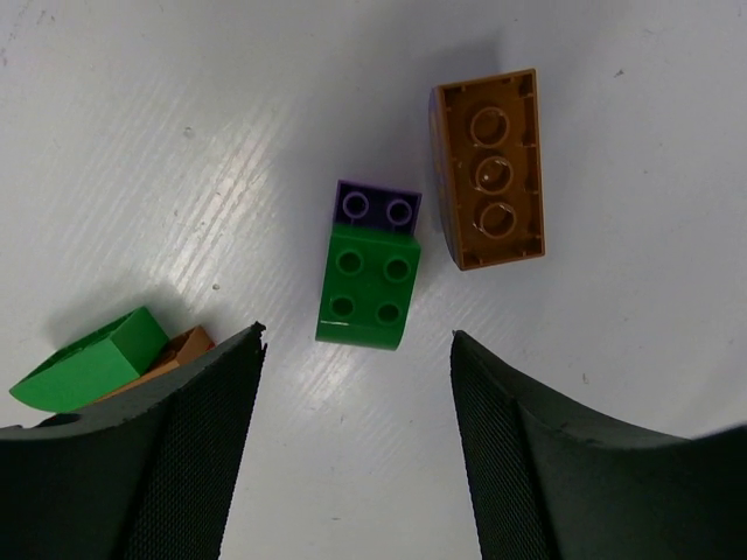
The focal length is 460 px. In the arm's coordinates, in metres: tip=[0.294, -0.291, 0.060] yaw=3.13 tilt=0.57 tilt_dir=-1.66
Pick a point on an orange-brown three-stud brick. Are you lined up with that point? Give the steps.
Orange-brown three-stud brick: pixel (490, 169)
Where the gripper would land: (353, 319)
Gap right in the image ≈ 0.048 m
Gap up in the image ≈ 0.052 m
Image right, in the arm's axes = (cos(yaw), sin(yaw)) = (cos(3.13), sin(3.13)) = (-1.000, 0.012)
Image up, in the arm's axes = (-sin(yaw), cos(yaw)) = (-0.012, -1.000)
Move = gap right × image right + gap up × image up = 0.048 × (-1.000, 0.012) + 0.052 × (-0.012, -1.000) = (-0.049, -0.051) m
Goal = tip + move = (0.294, -0.291) + (-0.049, -0.051) = (0.245, -0.342) m
Distance to move = √((-0.049)² + (-0.051)²) = 0.071 m
Lined up (within 0.02 m)? 0.071 ≥ 0.02, so no
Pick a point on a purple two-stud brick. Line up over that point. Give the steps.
Purple two-stud brick: pixel (378, 208)
Where the gripper would land: (353, 319)
Gap right in the image ≈ 0.010 m
Gap up in the image ≈ 0.037 m
Image right, in the arm's axes = (cos(yaw), sin(yaw)) = (cos(3.13), sin(3.13)) = (-1.000, 0.012)
Image up, in the arm's axes = (-sin(yaw), cos(yaw)) = (-0.012, -1.000)
Move = gap right × image right + gap up × image up = 0.010 × (-1.000, 0.012) + 0.037 × (-0.012, -1.000) = (-0.010, -0.037) m
Goal = tip + move = (0.294, -0.291) + (-0.010, -0.037) = (0.284, -0.328) m
Distance to move = √((-0.010)² + (-0.037)²) = 0.038 m
Lined up before the move (within 0.02 m)? 0.038 ≥ 0.02, so no
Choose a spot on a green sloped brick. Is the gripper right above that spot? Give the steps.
Green sloped brick: pixel (88, 364)
Where the gripper would land: (353, 319)
Gap right in the image ≈ -0.101 m
Gap up in the image ≈ -0.021 m
Image right, in the arm's axes = (cos(yaw), sin(yaw)) = (cos(3.13), sin(3.13)) = (-1.000, 0.012)
Image up, in the arm's axes = (-sin(yaw), cos(yaw)) = (-0.012, -1.000)
Move = gap right × image right + gap up × image up = -0.101 × (-1.000, 0.012) + (-0.021) × (-0.012, -1.000) = (0.101, 0.020) m
Goal = tip + move = (0.294, -0.291) + (0.101, 0.020) = (0.395, -0.271) m
Distance to move = √(0.101² + 0.020²) = 0.103 m
Lined up (within 0.02 m)? 0.103 ≥ 0.02, so no
